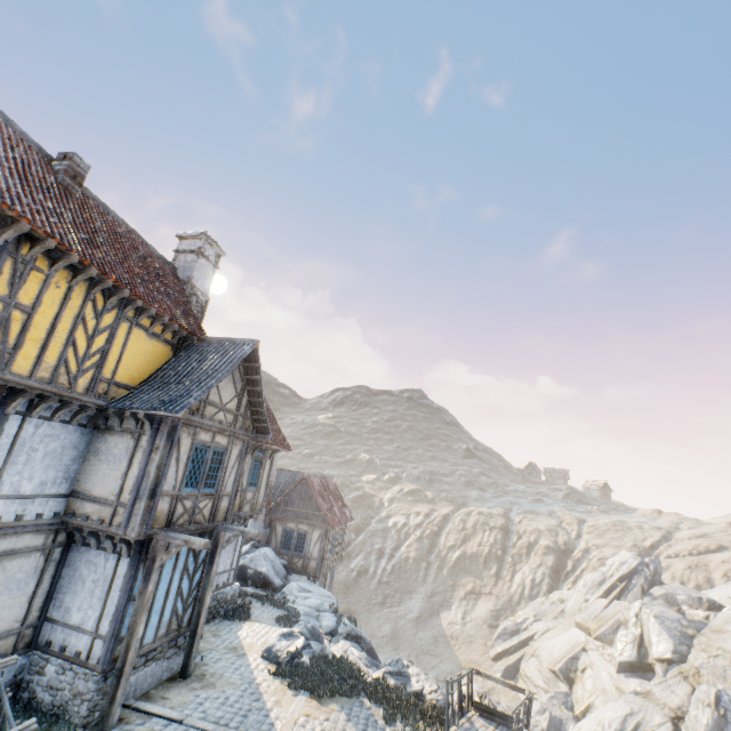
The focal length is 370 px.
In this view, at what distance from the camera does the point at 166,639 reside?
33.7 ft

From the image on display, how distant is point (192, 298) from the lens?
14555 mm

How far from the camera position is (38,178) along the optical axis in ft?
28.5

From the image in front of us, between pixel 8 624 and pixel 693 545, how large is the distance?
209ft

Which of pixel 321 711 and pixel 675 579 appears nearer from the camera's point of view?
pixel 321 711

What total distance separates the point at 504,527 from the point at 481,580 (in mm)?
13346

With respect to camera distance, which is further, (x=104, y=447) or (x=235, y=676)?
(x=235, y=676)

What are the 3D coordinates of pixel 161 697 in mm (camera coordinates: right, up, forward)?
(-5325, -8667, 9547)

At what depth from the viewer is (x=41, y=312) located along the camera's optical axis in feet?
26.0

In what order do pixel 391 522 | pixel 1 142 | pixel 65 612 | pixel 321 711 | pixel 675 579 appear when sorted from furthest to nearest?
pixel 391 522
pixel 675 579
pixel 321 711
pixel 65 612
pixel 1 142

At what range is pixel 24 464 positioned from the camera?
27.7 feet

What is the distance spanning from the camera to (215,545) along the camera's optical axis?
1152 centimetres

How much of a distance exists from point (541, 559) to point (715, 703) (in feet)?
94.5

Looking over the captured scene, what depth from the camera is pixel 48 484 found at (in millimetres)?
9016

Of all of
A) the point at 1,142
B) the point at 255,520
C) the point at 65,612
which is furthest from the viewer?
the point at 255,520

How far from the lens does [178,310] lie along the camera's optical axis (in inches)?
487

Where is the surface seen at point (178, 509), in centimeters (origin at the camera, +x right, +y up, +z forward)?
(-521, -403, 1020)

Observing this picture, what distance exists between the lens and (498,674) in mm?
31375

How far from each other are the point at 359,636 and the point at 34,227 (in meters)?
17.0

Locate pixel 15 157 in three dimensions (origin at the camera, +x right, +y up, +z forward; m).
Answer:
(-7.88, 4.69, 8.23)

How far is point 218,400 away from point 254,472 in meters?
5.70

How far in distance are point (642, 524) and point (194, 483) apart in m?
70.1

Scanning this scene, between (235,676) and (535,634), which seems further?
(535,634)
